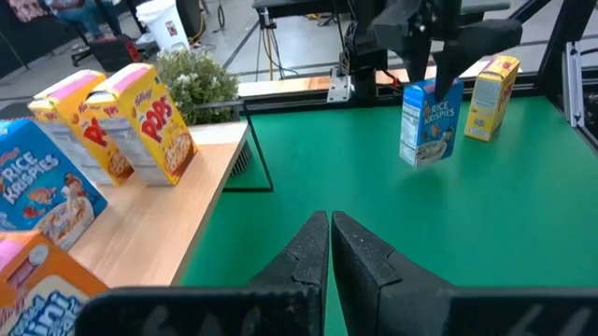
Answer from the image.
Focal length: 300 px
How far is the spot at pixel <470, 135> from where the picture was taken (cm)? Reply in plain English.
The spot at pixel <470, 135> has a depth from the camera of 54.9 centimetres.
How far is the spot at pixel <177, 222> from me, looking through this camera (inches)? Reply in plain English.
The spot at pixel <177, 222> sits 12.5 inches from the camera.
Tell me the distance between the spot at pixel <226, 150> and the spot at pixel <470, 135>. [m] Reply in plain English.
Between the spot at pixel <226, 150> and the spot at pixel <470, 135>, the distance is 0.435 metres.
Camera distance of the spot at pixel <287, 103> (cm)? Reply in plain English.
The spot at pixel <287, 103> sits 74.4 centimetres from the camera.
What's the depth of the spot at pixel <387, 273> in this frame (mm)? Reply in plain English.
The distance between the lens and the spot at pixel <387, 273> is 63 millimetres.
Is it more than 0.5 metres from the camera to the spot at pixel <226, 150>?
Nope
